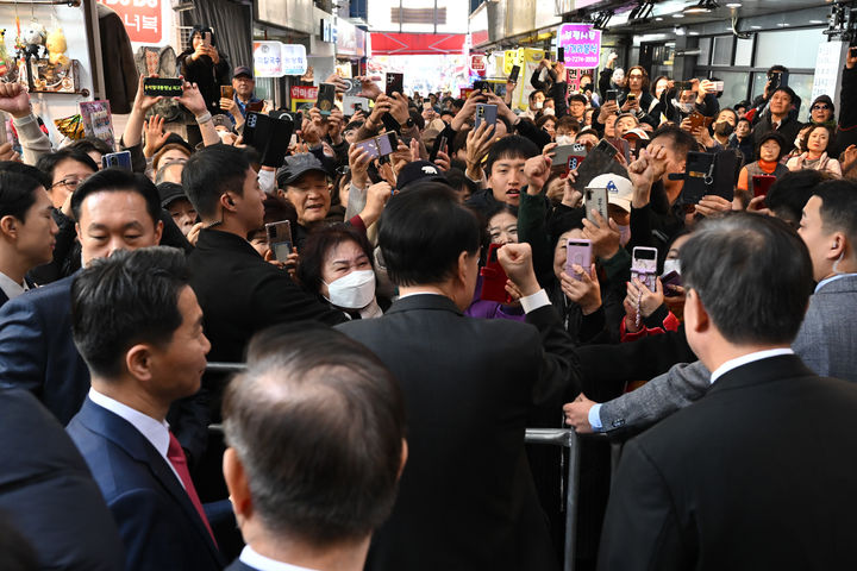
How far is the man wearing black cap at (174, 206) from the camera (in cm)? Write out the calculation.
Edge pixels: (158, 183), (187, 236)
True span ≈ 29.4 cm
Span in the image = sqrt((187 - 158)^2 + (236 - 183)^2) = 60 px
Focal length ≈ 750 px
Depth = focal length * true span / span in the image = 750 * 29.4 / 60 = 367.5 cm
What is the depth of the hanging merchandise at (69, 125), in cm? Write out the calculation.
Edge pixels: (55, 126), (82, 120)
True span ≈ 15.8 cm
Span in the image = sqrt((82 - 55)^2 + (126 - 120)^2) = 28 px
Depth = focal length * true span / span in the image = 750 * 15.8 / 28 = 423.2 cm
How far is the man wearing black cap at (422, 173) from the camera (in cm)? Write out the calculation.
Edge pixels: (396, 188), (448, 181)
True span ≈ 28.3 cm
Span in the image = sqrt((448 - 396)^2 + (188 - 181)^2) = 52 px
Depth = focal length * true span / span in the image = 750 * 28.3 / 52 = 408.2 cm
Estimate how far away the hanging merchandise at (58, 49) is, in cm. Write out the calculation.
Edge pixels: (56, 27), (62, 66)
True span ≈ 26.1 cm
Span in the image = sqrt((62 - 56)^2 + (66 - 27)^2) = 39 px
Depth = focal length * true span / span in the image = 750 * 26.1 / 39 = 501.9 cm
